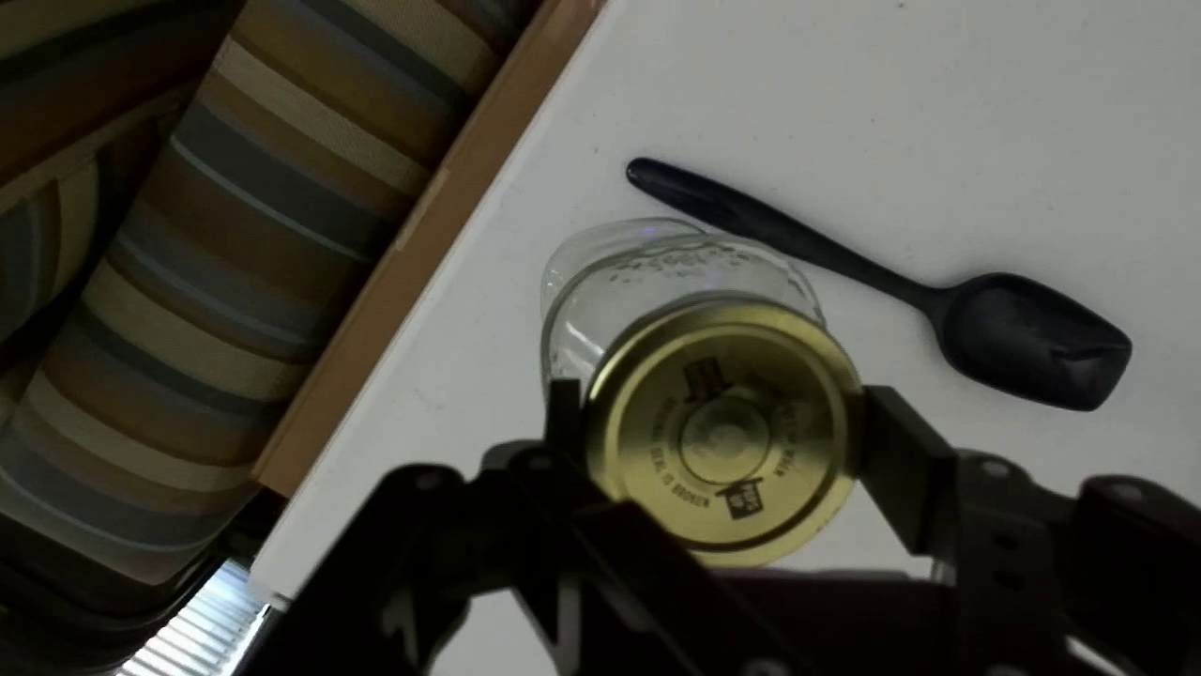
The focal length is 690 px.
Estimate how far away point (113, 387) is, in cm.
36.8
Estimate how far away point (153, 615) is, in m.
0.600
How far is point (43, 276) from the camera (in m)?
0.351
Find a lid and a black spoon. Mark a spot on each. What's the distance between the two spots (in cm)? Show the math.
Lid: at (723, 391), depth: about 15.1 cm
Black spoon: at (1027, 341), depth: about 32.4 cm
Gap in the image plane: about 17.4 cm
Depth gap = 32.4 - 15.1 = 17.3 cm
Distance = sqrt(gap in the image plane^2 + depth gap^2) = sqrt(17.4^2 + 17.3^2) = 24.5 cm
